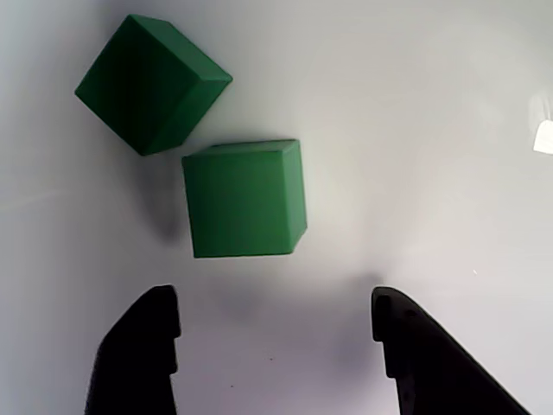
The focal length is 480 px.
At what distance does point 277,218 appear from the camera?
0.083 metres

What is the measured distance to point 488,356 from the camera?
4.21 inches
